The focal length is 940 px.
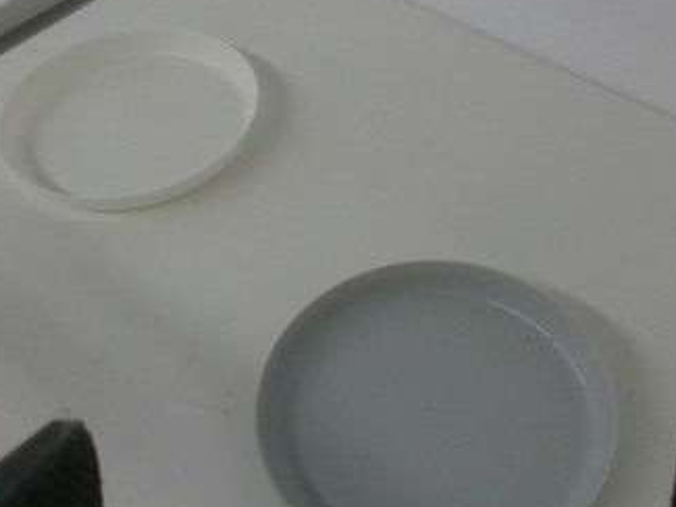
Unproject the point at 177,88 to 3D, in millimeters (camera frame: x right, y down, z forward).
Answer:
(-118, -122, 691)

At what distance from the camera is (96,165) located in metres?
0.644

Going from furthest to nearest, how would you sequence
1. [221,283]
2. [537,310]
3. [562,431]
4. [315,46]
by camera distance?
1. [315,46]
2. [221,283]
3. [537,310]
4. [562,431]

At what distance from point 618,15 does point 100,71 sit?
0.376 m

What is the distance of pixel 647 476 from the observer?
469mm

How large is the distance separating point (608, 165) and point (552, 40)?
116 millimetres

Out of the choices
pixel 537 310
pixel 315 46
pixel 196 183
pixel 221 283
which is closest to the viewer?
pixel 537 310

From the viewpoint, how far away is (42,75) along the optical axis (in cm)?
69.0

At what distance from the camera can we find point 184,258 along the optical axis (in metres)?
0.585

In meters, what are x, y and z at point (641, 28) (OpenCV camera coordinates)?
(0.198, -0.148, 0.619)

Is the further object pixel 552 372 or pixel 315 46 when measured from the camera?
pixel 315 46

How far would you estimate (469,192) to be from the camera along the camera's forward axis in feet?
1.994

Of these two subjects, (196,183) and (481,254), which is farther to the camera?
(196,183)

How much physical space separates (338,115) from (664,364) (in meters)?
0.282

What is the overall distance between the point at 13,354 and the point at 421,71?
34.9 cm

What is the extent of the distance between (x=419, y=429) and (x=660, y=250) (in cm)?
19.2

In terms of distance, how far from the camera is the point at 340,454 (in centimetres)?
48.3

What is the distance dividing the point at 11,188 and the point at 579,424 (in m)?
0.400

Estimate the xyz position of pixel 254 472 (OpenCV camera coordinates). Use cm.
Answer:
(-4.3, 11.3, 48.2)

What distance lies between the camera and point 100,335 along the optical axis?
54.8 cm

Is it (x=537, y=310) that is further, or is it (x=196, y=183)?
(x=196, y=183)

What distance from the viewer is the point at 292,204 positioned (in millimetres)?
610

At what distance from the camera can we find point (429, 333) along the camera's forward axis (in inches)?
20.88
